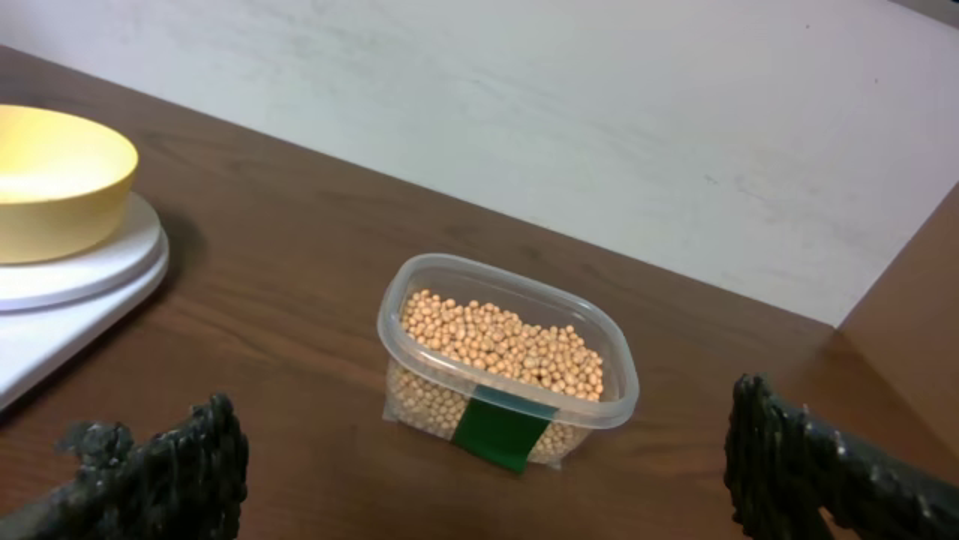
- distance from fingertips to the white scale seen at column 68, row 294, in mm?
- 278 mm from the fingertips.
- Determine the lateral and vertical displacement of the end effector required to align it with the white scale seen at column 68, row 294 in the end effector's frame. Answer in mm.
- Move 222 mm left and 51 mm down.
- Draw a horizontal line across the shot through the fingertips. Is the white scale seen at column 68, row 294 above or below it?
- In the shot, the white scale seen at column 68, row 294 is above the fingertips.
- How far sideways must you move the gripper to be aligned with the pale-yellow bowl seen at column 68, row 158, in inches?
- 10.5 in left, more or less.
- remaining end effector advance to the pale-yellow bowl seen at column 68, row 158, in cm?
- Roughly 24.0 cm.
